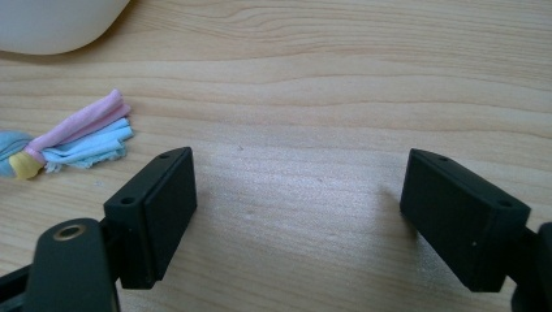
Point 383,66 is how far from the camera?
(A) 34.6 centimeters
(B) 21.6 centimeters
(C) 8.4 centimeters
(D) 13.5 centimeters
(D)
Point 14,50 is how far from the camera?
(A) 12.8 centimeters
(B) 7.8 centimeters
(A)
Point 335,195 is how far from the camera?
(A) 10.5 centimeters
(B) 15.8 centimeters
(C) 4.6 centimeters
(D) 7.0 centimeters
(A)
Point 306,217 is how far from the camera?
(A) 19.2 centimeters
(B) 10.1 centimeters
(B)
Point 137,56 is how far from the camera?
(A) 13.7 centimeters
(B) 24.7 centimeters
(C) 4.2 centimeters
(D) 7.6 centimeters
(A)
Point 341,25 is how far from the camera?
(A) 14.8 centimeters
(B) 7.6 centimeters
(A)
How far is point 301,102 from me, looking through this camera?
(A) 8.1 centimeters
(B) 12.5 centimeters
(B)
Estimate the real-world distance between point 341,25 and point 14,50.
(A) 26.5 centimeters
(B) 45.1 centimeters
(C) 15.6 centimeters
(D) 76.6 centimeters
(C)
